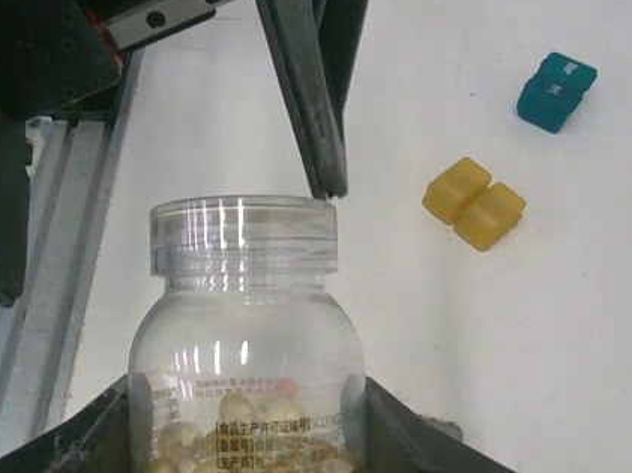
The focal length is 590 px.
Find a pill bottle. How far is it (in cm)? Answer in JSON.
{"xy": [248, 451], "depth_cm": 10.4}
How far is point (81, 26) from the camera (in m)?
0.178
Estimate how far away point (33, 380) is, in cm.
36.4
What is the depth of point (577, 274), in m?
0.389
